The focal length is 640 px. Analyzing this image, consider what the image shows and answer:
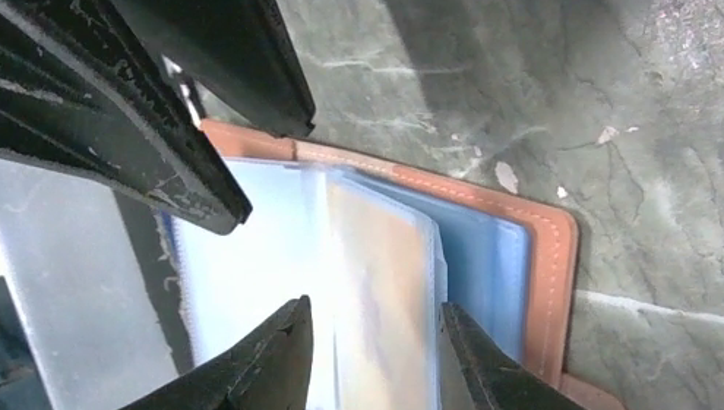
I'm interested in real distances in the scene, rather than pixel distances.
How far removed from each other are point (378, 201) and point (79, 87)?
87 millimetres

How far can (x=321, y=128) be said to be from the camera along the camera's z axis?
205 millimetres

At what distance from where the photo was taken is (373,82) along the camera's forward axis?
0.181m

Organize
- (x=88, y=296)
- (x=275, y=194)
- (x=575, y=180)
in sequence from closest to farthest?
(x=575, y=180)
(x=275, y=194)
(x=88, y=296)

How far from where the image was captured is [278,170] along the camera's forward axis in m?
0.207

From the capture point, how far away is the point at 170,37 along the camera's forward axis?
0.141m

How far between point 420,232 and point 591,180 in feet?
0.154

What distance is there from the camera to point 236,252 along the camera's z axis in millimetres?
232

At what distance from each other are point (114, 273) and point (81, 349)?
16.2cm

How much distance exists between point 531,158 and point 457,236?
2.9 cm

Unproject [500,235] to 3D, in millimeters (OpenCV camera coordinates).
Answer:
(34, 7, 151)

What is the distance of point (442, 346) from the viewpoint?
0.399 feet

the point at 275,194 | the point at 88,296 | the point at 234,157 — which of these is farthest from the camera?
the point at 88,296

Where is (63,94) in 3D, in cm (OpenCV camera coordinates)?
(-4.9, -1.8, 10.9)

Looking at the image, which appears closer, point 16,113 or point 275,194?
point 16,113

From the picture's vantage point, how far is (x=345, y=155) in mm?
197

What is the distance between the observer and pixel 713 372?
0.403 ft

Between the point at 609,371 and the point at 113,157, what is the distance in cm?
11.6

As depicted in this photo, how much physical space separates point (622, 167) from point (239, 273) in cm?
14.8

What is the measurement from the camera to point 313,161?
205 millimetres

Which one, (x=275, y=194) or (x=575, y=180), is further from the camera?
(x=275, y=194)

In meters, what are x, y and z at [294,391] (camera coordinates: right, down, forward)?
(-0.013, 0.035, 0.118)

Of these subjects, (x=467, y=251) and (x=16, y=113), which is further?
(x=467, y=251)
